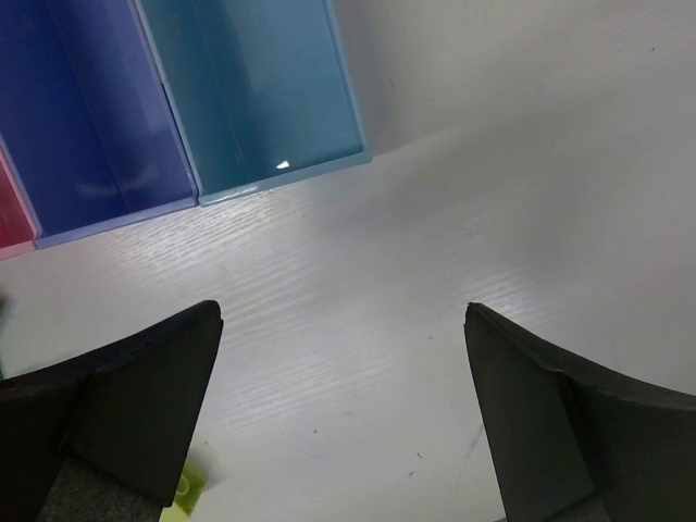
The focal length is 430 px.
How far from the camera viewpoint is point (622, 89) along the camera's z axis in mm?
235

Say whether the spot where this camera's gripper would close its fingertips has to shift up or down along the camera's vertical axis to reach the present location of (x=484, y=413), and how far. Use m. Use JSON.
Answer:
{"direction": "down", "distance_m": 0.028}

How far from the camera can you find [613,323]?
26.5 cm

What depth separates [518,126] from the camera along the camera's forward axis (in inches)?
9.42

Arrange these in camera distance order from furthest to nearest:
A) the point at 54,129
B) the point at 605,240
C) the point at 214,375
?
the point at 214,375 > the point at 605,240 > the point at 54,129

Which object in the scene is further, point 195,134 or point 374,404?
point 374,404

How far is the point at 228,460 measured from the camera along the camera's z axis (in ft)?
0.95

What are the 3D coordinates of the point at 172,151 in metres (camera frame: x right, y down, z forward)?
(-0.105, -0.060, 0.241)

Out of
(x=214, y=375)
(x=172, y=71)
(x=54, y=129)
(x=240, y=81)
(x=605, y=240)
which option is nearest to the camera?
(x=172, y=71)

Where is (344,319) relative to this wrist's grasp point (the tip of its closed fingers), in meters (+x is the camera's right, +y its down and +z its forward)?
(-0.003, 0.019, 0.116)

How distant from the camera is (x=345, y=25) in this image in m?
0.23

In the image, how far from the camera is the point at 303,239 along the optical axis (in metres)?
0.26

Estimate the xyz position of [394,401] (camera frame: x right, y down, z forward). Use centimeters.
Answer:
(2.4, 9.4, 27.8)

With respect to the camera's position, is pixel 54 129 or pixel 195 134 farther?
pixel 54 129

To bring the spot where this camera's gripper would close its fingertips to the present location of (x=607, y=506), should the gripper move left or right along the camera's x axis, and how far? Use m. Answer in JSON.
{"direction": "right", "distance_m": 0.047}

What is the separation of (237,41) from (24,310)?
212 millimetres

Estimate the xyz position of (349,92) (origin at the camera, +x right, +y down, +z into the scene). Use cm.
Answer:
(-0.4, -8.8, 22.7)

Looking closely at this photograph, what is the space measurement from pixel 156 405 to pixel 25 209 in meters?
0.13

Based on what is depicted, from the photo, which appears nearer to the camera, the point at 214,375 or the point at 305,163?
the point at 305,163

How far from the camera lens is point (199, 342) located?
0.429ft

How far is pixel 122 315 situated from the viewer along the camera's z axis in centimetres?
26.6

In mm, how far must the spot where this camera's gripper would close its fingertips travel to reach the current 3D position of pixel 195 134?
103

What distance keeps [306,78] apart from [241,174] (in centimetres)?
6.3

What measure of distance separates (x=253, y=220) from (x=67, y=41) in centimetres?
13.7

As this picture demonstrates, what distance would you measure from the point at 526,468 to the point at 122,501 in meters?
0.09

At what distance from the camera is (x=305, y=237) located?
254mm

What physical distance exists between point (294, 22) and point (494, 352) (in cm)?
20.1
